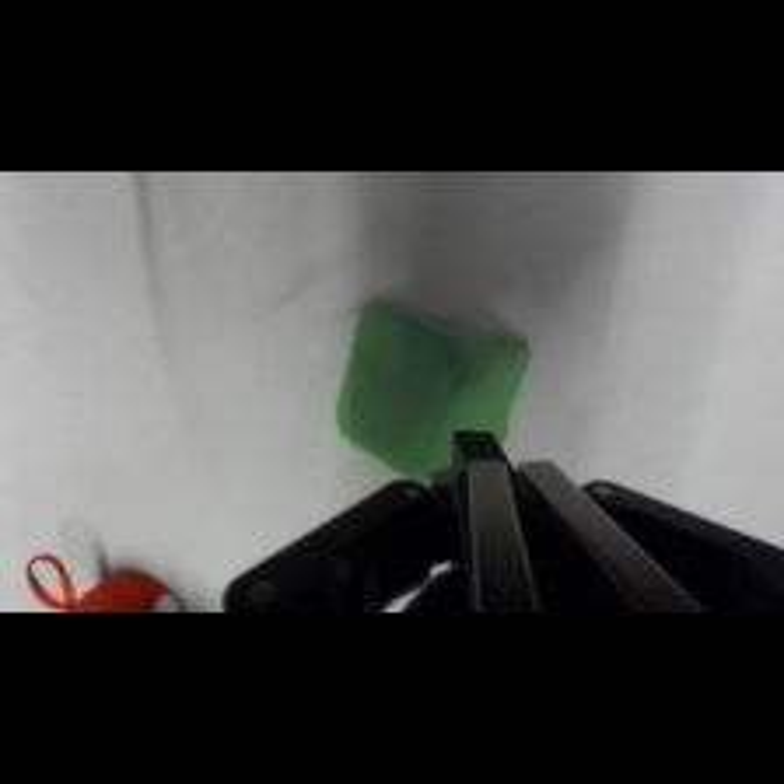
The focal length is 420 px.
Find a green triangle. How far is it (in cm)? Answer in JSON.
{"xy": [428, 390], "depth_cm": 20.8}
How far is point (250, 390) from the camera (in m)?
0.244
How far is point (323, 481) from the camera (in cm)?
26.0
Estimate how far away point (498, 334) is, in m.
0.240
